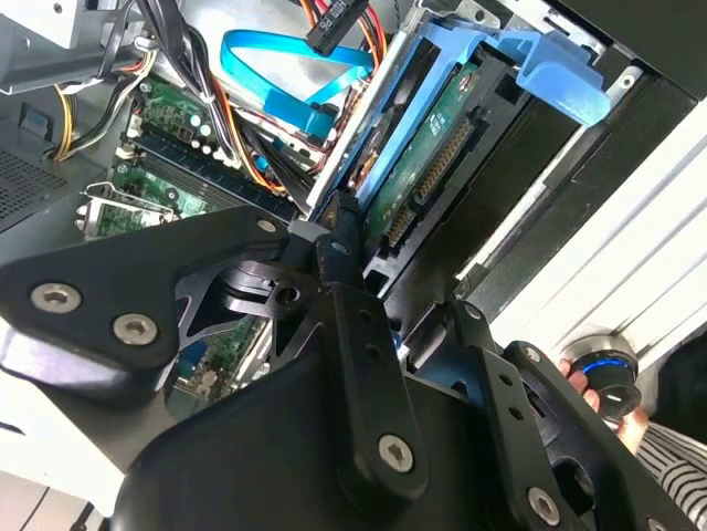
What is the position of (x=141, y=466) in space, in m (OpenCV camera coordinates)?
(-0.026, 0.025, 0.054)

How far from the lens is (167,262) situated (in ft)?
0.27

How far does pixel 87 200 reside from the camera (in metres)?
0.34

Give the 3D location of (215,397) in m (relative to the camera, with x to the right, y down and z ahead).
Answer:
(-0.135, 0.133, 0.435)

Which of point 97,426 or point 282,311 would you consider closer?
point 97,426

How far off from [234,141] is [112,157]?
0.15 meters

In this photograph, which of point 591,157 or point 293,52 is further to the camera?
point 293,52

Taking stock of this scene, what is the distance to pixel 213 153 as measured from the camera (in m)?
0.33

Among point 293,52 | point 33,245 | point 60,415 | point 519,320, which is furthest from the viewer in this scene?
point 519,320

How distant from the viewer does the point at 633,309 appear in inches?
15.90

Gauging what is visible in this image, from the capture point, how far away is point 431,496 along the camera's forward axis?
0.219 ft

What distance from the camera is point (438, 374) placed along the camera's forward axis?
0.11 metres

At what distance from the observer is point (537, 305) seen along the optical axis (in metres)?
0.41

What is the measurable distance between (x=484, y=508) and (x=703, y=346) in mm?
772

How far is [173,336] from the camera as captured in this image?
0.225ft

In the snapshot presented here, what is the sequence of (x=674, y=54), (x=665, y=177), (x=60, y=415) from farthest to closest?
(x=665, y=177) → (x=674, y=54) → (x=60, y=415)

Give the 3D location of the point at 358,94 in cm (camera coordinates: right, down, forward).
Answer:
(0.4, -9.7, 25.2)

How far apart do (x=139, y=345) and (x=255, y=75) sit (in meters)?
0.12

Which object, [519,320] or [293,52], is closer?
[293,52]

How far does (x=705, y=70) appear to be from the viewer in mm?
149

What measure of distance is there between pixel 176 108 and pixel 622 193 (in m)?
0.36

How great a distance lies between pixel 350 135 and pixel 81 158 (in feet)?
0.92

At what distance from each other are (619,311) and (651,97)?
1.008 ft
